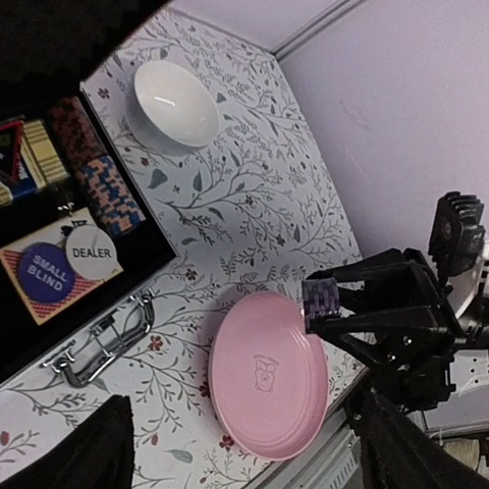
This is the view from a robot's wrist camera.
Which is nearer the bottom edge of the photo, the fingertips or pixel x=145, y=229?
the fingertips
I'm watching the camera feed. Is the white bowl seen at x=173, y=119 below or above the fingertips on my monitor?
above
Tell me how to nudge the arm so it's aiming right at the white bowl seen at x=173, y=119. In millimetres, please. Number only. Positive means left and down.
91, -47
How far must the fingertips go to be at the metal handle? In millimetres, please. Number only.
213
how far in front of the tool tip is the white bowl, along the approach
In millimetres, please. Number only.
367
